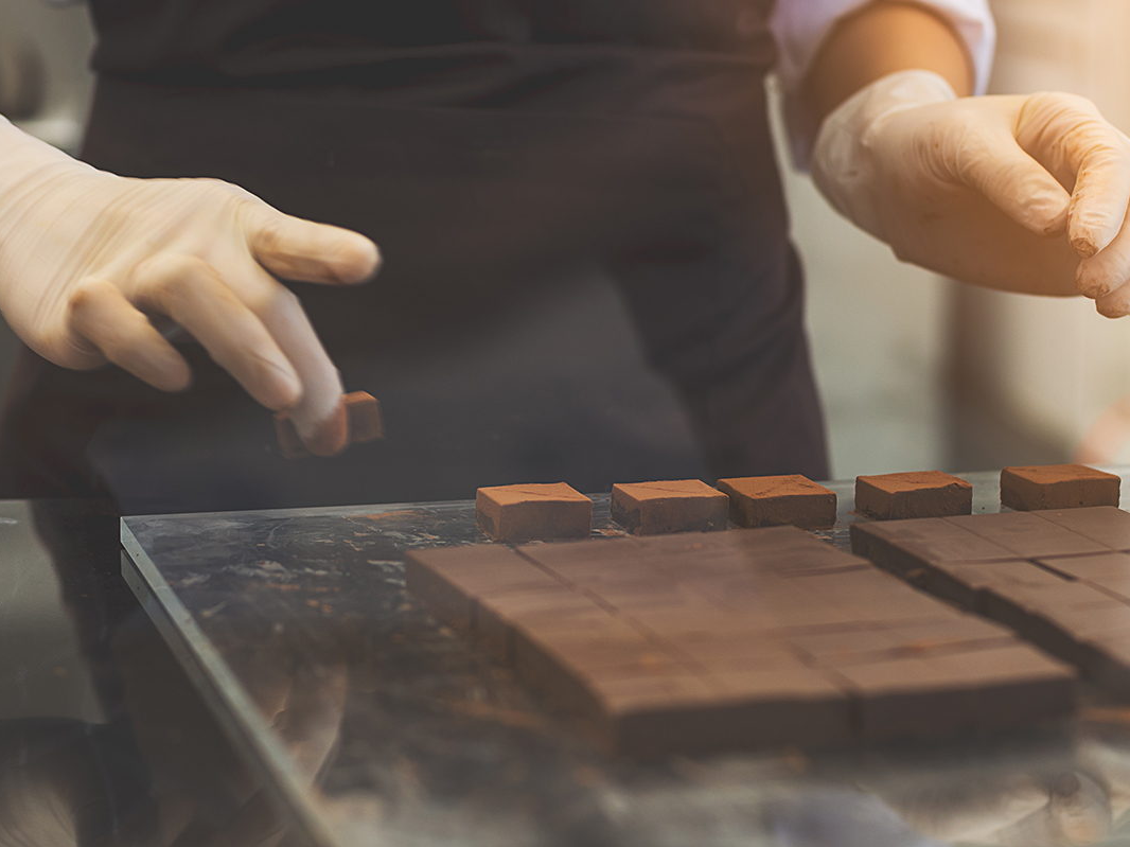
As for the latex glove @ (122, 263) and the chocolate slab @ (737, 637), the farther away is the latex glove.
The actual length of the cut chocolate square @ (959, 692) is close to 0.064 m.
